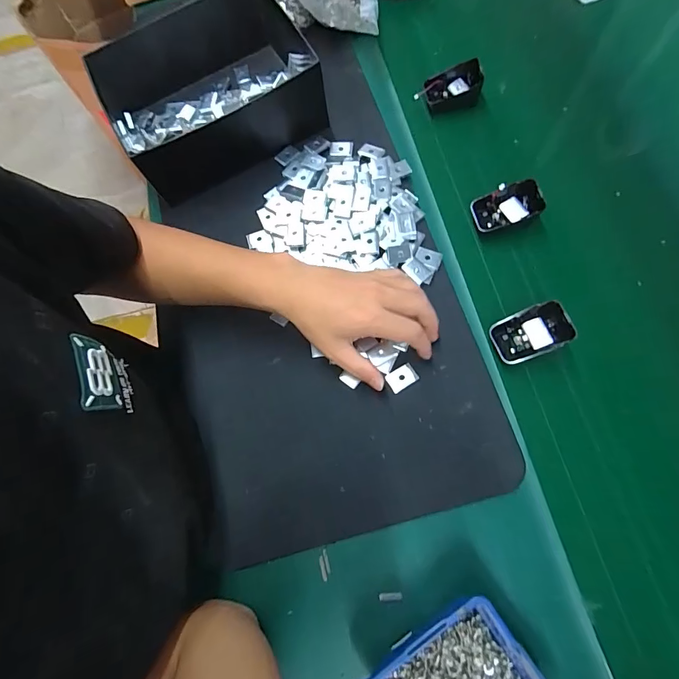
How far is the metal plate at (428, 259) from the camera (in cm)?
41.2
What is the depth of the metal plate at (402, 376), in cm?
37.6
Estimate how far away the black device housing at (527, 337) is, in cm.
37.2
